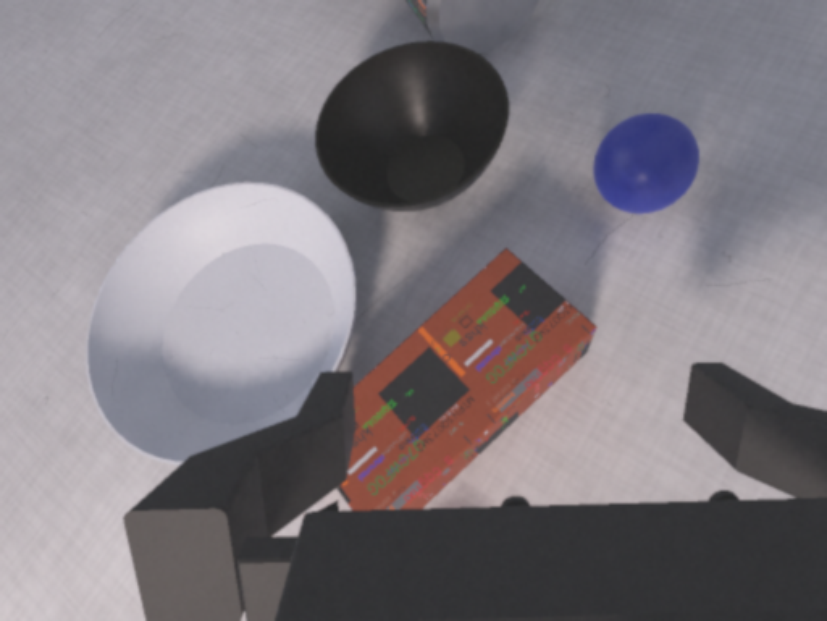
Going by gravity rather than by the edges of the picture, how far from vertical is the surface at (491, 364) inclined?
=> 90 deg
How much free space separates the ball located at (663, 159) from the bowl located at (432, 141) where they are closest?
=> 1.5 in
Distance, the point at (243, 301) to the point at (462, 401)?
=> 5.2 in
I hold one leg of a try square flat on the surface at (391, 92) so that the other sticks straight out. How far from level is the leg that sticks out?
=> 31 deg
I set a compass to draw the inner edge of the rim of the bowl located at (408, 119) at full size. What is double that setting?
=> 3.3 in
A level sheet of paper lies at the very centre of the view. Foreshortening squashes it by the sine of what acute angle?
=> 67 deg
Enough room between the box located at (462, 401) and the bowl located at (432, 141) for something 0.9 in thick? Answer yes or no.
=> yes
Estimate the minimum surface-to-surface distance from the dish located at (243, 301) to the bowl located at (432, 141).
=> 0.5 in
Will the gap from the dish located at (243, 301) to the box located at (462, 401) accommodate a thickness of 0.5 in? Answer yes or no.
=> no
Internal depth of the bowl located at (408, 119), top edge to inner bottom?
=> 1.4 in
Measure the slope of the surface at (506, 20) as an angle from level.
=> 90 deg
